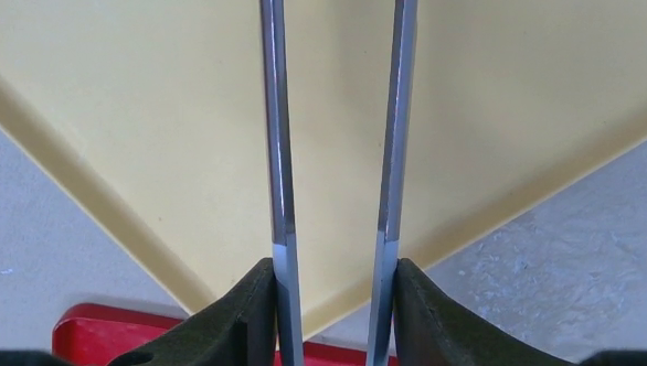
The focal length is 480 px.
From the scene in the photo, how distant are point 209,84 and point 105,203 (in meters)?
0.070

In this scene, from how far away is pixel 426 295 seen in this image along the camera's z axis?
0.105 metres

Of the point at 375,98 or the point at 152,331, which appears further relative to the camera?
the point at 152,331

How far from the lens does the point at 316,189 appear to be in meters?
0.211

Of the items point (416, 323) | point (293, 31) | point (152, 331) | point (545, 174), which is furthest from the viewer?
point (152, 331)

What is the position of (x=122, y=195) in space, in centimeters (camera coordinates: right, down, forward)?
(-8.7, 0.6, 21.1)

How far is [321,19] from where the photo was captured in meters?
0.186

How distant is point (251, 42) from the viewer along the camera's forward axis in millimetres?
189

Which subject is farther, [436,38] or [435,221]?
[435,221]

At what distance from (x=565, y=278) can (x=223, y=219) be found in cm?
16.9

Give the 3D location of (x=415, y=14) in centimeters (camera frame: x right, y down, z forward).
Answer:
(3.5, -6.3, 18.3)

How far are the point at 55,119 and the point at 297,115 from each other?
0.319 feet

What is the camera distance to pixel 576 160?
205 millimetres

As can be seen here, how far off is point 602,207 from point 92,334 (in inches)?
10.01

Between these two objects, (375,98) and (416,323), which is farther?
(375,98)

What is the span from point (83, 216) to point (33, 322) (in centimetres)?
6.8

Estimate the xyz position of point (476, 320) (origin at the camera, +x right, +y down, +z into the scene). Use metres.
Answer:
(0.030, 0.027, 0.092)

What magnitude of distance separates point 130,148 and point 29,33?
54 mm

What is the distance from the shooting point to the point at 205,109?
0.649 feet

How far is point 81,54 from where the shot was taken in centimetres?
18.9

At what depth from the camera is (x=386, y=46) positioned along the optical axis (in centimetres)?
18.9

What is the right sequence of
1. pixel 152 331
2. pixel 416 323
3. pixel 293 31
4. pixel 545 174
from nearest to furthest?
pixel 416 323
pixel 293 31
pixel 545 174
pixel 152 331

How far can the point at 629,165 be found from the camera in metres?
0.210
